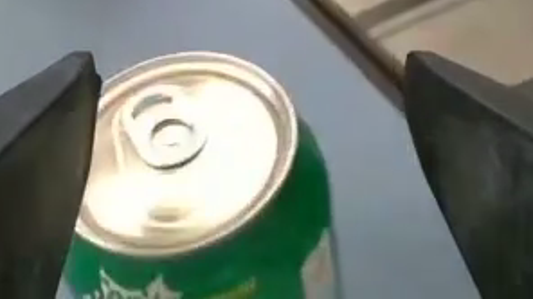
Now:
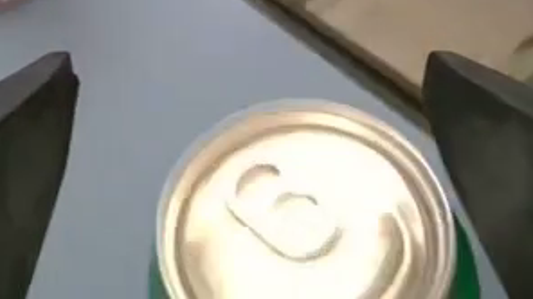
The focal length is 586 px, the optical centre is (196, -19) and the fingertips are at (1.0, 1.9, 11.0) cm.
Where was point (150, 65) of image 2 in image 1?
[180, 40]
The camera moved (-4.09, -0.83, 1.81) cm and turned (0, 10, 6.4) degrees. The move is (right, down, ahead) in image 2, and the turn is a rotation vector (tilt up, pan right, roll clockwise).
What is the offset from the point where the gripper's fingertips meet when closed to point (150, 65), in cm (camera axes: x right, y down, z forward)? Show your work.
Match in image 1: (180, 40)
Lens distortion: small
Corrected for the turn = (180, 40) rotated by (0, -10, -6.4) degrees = (83, 48)
Disparity in x = 83 - 150 = -67 px
Pixels from centre = 83 - 196 = -113 px
Depth = (focal length * move right - pixels from centre * move ahead) / disparity = (586 * (-4.09) - (-113) * 1.81) / (-67) = (-2396.74 - (-204.53)) / (-67) = -2192.21 / (-67) = 32.7 cm
Right of the camera = (x - centre x) * depth / focal length = (150 - 196) * 32.7 / 586 = -2.6 cm
Down from the camera = (y - centre y) * depth / focal length = (65 - (-19)) * 32.7 / 586 = 4.7 cm
From the fingertips = (right, down, depth) - fingertips = (-2.6, 4.7, 32.7) - (1.0, 1.9, 11.0) = (-3.6, 2.8, 21.7) cm
Between the fingers? no
